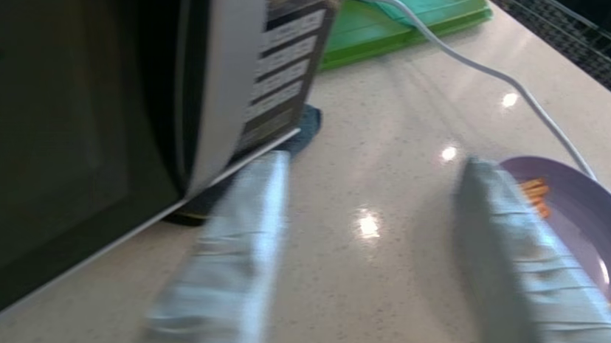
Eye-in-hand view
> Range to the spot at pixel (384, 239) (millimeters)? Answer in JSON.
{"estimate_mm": 403}
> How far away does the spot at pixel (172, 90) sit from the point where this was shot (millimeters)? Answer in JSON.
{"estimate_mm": 241}
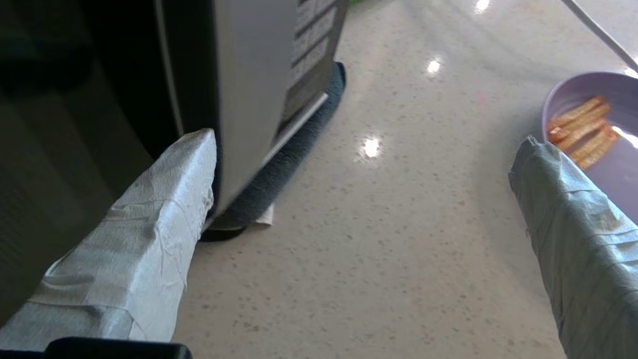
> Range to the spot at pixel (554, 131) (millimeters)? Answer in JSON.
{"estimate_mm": 354}
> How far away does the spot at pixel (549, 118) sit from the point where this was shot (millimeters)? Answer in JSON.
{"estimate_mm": 360}
